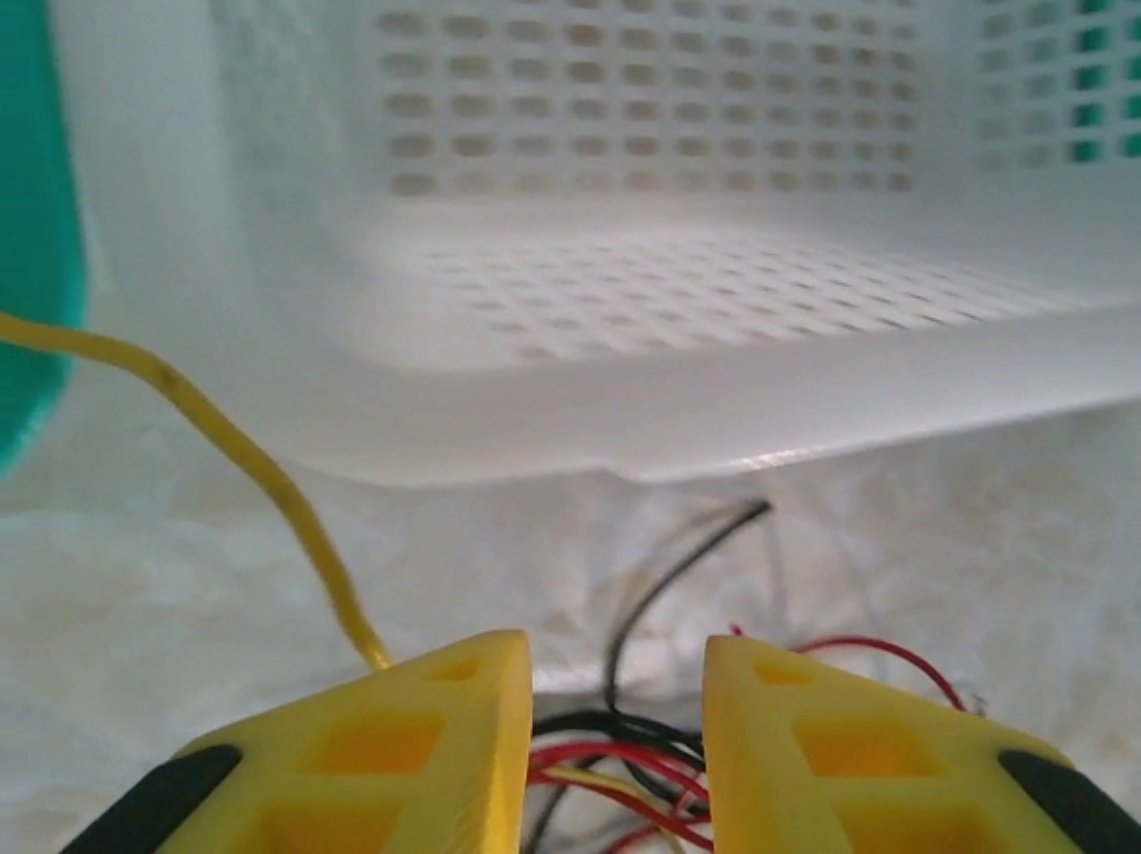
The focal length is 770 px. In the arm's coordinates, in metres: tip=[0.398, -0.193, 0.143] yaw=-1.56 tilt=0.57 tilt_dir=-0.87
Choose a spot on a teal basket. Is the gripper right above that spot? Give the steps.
Teal basket: at (41, 248)
Where the gripper would land: (411, 477)
Gap right in the image ≈ -0.078 m
Gap up in the image ≈ 0.058 m
Image right, in the arm's axes = (cos(yaw), sin(yaw)) = (cos(-1.56), sin(-1.56)) = (0.011, -1.000)
Image up, in the arm's axes = (-sin(yaw), cos(yaw)) = (1.000, 0.011)
Move = gap right · image right + gap up · image up = -0.078 · (0.011, -1.000) + 0.058 · (1.000, 0.011) = (0.057, 0.079) m
New position = tip + move = (0.398, -0.193) + (0.057, 0.079) = (0.455, -0.114) m
Length of the move = √(0.057² + 0.079²) = 0.097 m
Lined up (within 0.02 m)? 0.097 ≥ 0.02, so no
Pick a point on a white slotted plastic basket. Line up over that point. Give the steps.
White slotted plastic basket: at (474, 199)
Where the gripper would land: (411, 477)
Gap right in the image ≈ 0.017 m
Gap up in the image ≈ 0.073 m
Image right, in the arm's axes = (cos(yaw), sin(yaw)) = (cos(-1.56), sin(-1.56)) = (0.011, -1.000)
Image up, in the arm's axes = (-sin(yaw), cos(yaw)) = (1.000, 0.011)
Move = gap right · image right + gap up · image up = 0.017 · (0.011, -1.000) + 0.073 · (1.000, 0.011) = (0.073, -0.016) m
New position = tip + move = (0.398, -0.193) + (0.073, -0.016) = (0.471, -0.209) m
Length of the move = √(0.073² + (-0.016)²) = 0.075 m
Lined up to begin with (within 0.02 m)? 0.075 ≥ 0.02, so no
